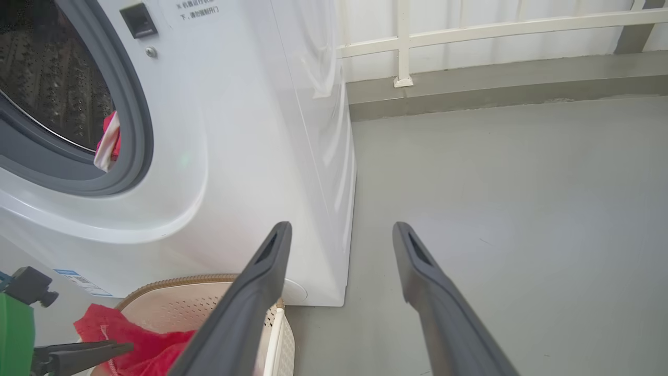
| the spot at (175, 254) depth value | 39.4 centimeters |
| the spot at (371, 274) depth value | 53.4 centimeters |
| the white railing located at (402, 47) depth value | 99.4 centimeters |
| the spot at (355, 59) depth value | 110.3 centimeters |
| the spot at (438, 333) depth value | 6.7 centimeters |
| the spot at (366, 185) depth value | 74.5 centimeters |
